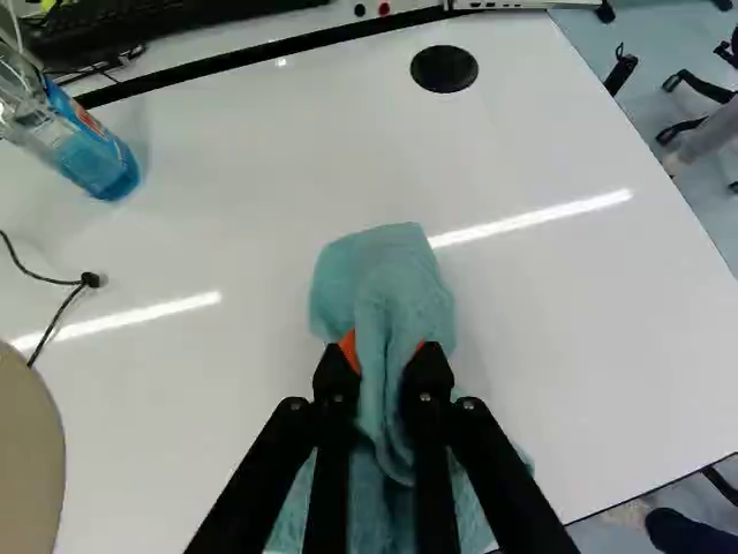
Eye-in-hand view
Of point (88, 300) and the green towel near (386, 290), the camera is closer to the green towel near (386, 290).
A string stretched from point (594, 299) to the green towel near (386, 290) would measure 9.7 in.
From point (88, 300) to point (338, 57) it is 16.9 in.
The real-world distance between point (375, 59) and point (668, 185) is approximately 15.6 in.
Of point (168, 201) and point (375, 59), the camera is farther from point (375, 59).
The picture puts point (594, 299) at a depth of 10.7 in.
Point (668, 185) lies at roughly 12.0 in from the camera.
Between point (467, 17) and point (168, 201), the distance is 19.1 in.
